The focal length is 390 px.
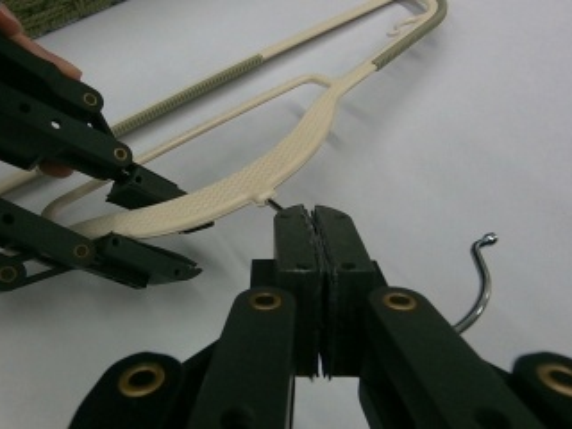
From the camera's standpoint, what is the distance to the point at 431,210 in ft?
0.642

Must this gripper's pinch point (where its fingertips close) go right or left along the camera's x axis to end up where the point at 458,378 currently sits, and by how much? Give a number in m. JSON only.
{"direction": "right", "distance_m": 0.017}

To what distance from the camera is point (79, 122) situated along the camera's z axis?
0.142 metres

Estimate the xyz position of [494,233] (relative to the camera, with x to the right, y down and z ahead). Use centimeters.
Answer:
(10.0, 0.9, 18.8)

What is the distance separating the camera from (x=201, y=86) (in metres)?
0.242

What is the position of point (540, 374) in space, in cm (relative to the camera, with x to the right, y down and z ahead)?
(3.7, 2.3, 5.7)

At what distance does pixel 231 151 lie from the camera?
0.219 meters

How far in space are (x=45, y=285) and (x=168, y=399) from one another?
159 mm

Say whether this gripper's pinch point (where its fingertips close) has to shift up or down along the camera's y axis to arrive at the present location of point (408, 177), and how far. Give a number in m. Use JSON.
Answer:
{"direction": "up", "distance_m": 0.026}

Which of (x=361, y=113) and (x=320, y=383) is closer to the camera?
(x=320, y=383)

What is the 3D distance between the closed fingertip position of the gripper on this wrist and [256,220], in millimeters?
84

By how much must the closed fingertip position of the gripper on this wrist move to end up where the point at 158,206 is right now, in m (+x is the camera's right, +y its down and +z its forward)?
(-0.055, -0.009, 0.034)

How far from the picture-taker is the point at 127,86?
9.83 inches

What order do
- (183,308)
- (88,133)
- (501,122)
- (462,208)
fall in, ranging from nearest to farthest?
1. (88,133)
2. (183,308)
3. (462,208)
4. (501,122)

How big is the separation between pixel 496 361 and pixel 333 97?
13.4cm

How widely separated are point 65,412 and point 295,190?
140 millimetres

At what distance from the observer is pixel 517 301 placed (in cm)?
17.1

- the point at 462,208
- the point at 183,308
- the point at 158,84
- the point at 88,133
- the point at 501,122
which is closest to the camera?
the point at 88,133

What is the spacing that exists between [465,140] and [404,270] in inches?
3.57

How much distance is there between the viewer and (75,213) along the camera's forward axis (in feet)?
0.654

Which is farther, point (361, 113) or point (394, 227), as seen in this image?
point (361, 113)

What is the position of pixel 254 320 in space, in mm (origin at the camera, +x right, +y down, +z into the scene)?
(-5, 17, 64)

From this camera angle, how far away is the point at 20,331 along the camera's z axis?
6.54 inches

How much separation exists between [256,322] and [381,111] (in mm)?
196

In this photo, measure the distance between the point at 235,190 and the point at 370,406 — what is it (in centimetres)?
9.2

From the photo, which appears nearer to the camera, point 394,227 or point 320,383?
point 320,383

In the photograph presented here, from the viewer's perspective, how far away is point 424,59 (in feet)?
0.838
